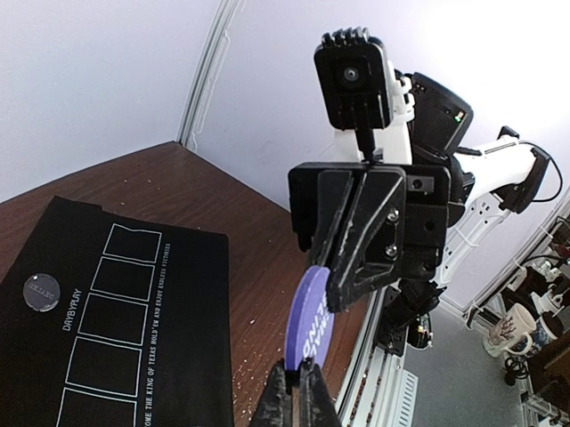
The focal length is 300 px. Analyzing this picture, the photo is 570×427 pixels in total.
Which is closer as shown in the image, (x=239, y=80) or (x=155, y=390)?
(x=155, y=390)

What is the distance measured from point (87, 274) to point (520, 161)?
0.667 meters

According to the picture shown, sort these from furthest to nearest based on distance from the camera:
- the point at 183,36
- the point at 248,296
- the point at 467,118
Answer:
the point at 183,36 > the point at 248,296 > the point at 467,118

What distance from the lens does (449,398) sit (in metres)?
0.477

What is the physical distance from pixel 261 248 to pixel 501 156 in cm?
48.1

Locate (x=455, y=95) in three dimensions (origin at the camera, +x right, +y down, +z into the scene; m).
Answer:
(0.124, -0.097, 0.193)

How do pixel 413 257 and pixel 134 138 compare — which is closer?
pixel 413 257

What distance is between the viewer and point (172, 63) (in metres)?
0.659

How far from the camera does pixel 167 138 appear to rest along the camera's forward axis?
32.65 inches

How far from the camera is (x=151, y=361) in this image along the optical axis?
343mm

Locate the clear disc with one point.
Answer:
(41, 292)

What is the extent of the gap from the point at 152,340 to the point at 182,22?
70.3 cm

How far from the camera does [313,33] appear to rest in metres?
0.638

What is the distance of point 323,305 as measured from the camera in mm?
109

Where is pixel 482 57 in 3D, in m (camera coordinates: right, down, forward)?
(0.420, -0.368, 0.507)

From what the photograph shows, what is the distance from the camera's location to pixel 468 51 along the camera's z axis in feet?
1.687

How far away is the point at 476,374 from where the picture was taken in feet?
1.839

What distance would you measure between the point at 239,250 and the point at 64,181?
421mm
